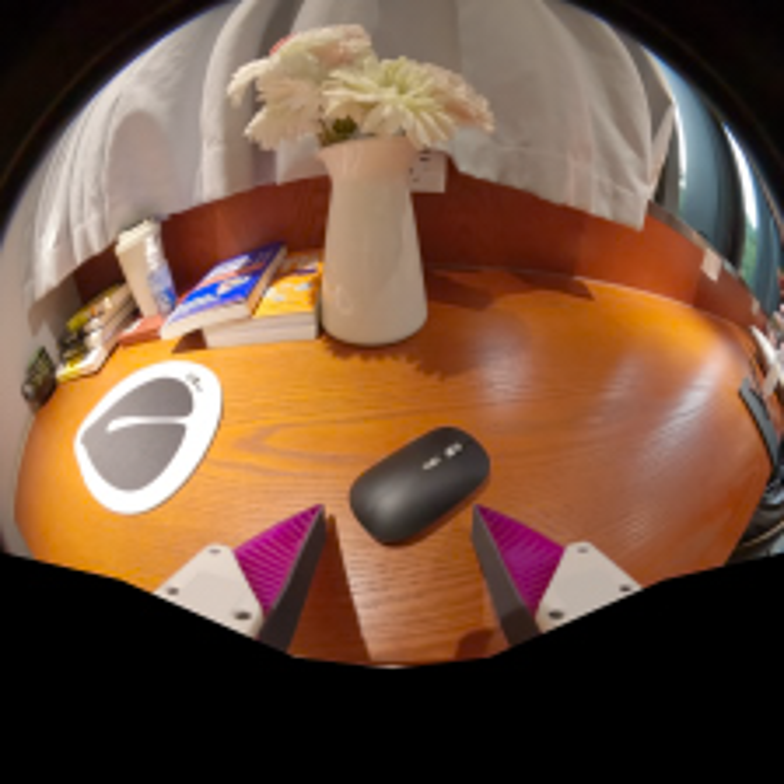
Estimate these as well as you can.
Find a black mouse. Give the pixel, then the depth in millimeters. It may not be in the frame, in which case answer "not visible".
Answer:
[418, 488], 189 mm
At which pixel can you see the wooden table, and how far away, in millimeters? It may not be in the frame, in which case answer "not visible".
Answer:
[526, 386], 295 mm
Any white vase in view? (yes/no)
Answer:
yes
